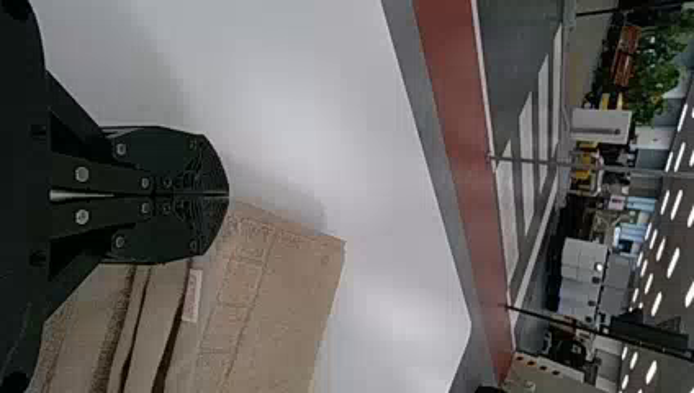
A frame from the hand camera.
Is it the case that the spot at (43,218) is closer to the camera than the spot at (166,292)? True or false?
true
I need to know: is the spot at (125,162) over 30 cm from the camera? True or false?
false
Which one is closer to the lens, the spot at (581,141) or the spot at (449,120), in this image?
the spot at (449,120)
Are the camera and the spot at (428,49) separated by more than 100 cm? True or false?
true
